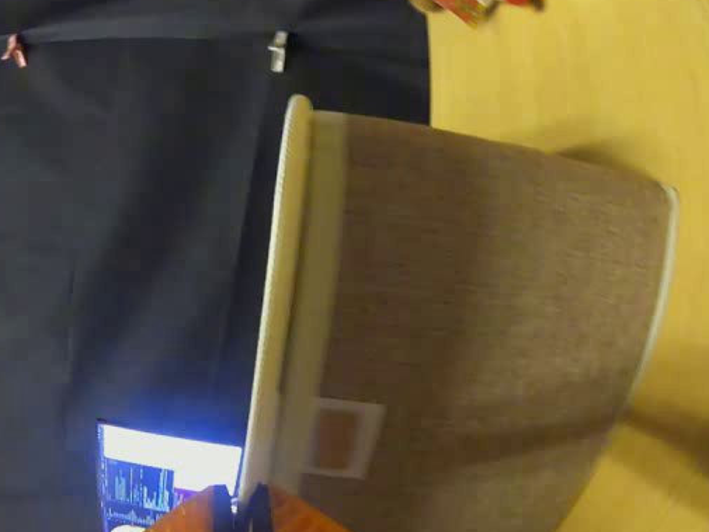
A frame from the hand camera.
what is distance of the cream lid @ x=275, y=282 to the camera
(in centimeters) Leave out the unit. 13.6
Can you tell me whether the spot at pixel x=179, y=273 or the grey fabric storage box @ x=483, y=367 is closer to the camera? grey fabric storage box @ x=483, y=367
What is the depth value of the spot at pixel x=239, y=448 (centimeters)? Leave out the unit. 82.6
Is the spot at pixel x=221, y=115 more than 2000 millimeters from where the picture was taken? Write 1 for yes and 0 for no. 0
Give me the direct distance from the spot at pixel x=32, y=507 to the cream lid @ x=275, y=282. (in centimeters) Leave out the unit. 143.9
